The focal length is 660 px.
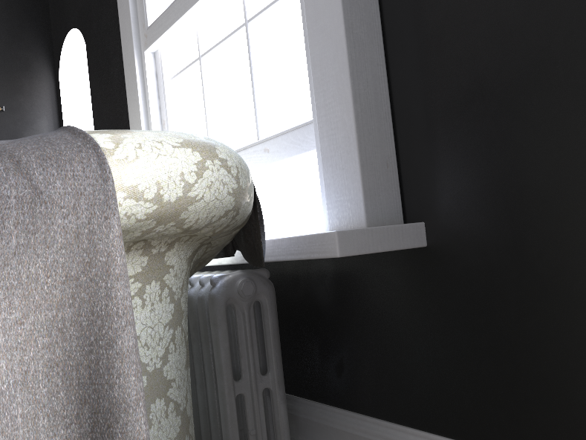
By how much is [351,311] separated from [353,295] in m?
0.05

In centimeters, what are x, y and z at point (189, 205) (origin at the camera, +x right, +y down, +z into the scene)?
(-18, -3, 116)

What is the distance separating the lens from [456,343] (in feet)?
5.70

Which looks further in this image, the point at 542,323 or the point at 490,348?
the point at 490,348

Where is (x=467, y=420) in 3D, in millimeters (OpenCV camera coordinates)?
(451, 519, 1723)

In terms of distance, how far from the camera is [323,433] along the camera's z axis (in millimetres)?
2261

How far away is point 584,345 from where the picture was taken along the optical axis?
4.68ft

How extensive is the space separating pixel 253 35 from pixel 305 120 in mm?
473

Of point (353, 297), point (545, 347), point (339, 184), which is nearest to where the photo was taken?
point (545, 347)

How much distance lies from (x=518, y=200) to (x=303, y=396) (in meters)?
1.20

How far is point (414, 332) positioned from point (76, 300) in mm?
1140

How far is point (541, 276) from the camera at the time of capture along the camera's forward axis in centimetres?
150

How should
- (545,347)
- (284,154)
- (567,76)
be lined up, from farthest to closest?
(284,154)
(545,347)
(567,76)

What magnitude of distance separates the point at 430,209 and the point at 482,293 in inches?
10.5

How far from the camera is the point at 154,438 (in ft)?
4.22

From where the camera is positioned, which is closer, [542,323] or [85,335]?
[85,335]

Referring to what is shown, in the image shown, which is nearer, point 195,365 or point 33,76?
point 195,365

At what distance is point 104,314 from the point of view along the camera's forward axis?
97 cm

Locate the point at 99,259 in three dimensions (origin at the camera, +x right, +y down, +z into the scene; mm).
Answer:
(-293, 59, 982)

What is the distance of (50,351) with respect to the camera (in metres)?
0.95

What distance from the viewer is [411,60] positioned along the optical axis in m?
1.80

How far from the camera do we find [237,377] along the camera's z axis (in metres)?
2.21

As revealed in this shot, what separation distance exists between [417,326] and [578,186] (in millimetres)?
629
